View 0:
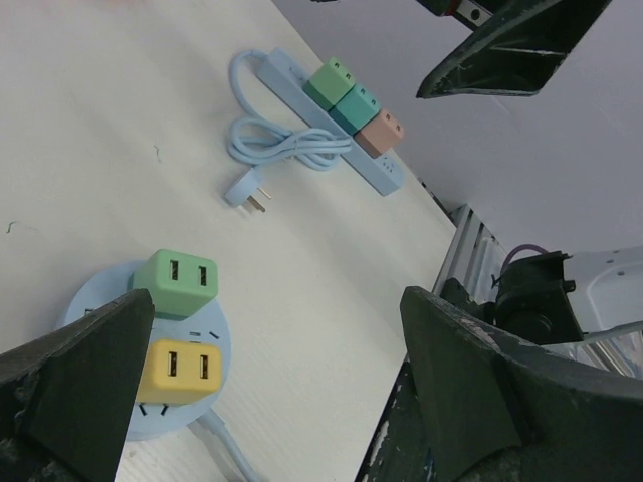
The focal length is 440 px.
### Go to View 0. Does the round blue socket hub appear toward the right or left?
left

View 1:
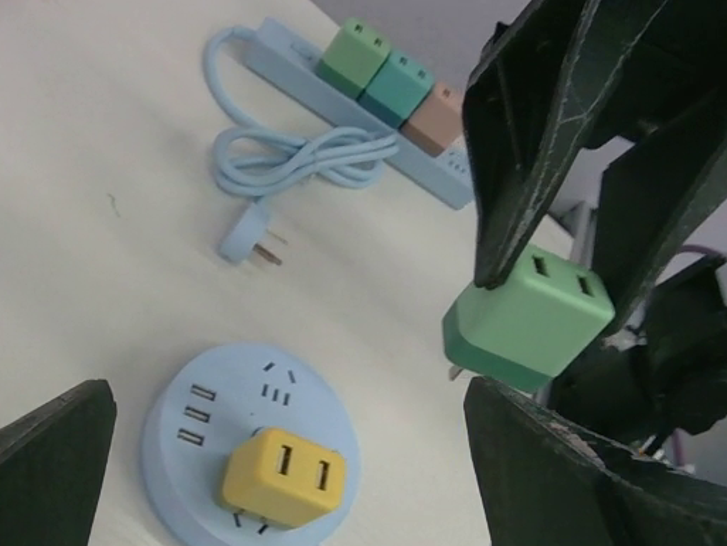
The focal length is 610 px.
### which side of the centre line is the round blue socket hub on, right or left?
left

